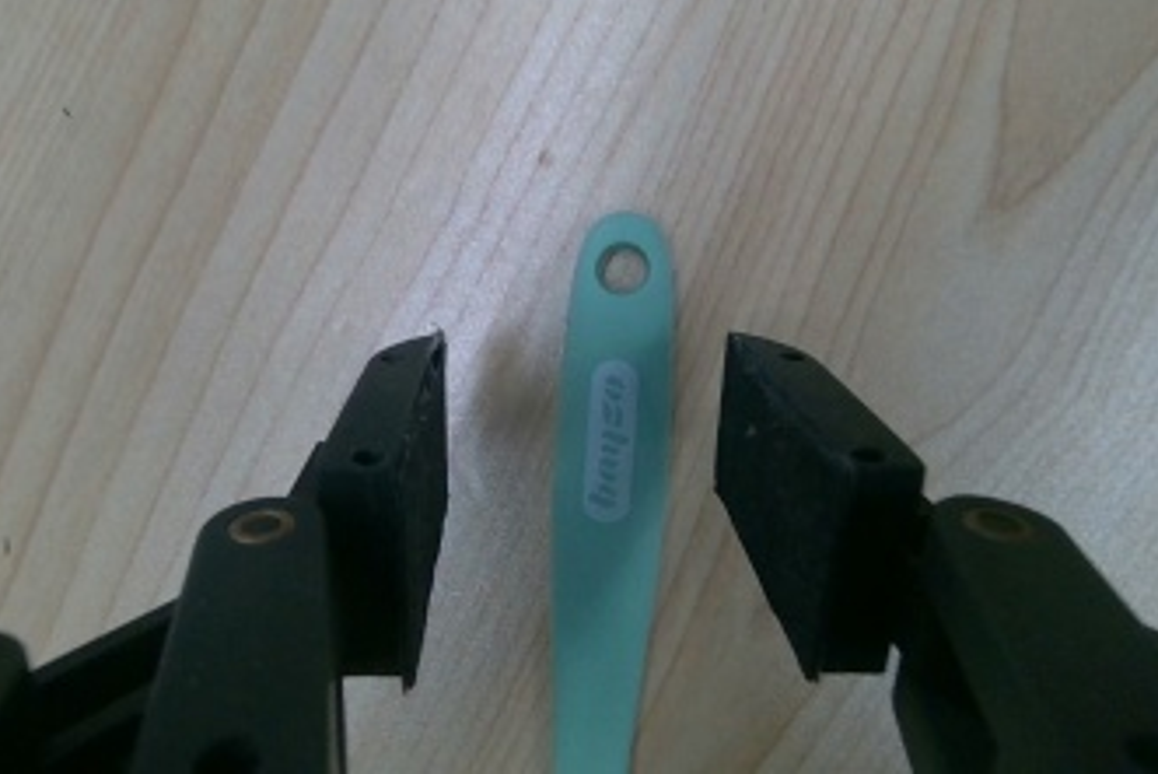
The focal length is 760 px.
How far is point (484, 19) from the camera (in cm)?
12.3
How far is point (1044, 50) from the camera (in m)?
0.111
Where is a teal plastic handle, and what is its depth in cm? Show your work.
Pixel: (613, 457)
Opposite edges: (554, 491), (665, 497)
Span in pixels = √((665 − 554)² + (497 − 491)²) = 111 px
Physical span ≈ 1.8 cm
Depth = focal length × physical span ÷ span in pixels = 760 × 1.8 ÷ 111 = 12.3 cm
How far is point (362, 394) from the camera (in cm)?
8.5
